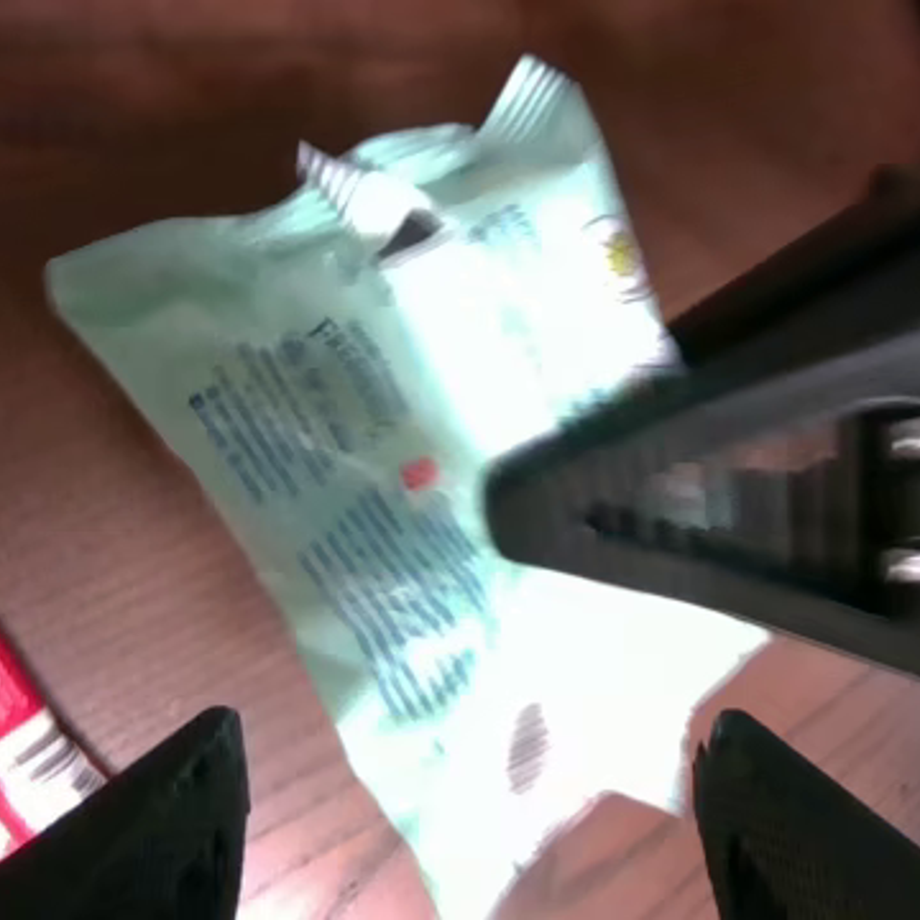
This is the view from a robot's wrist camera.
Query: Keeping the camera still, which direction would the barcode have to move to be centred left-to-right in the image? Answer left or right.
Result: right
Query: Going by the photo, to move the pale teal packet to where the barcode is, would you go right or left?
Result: left
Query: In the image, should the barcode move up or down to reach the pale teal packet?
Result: up
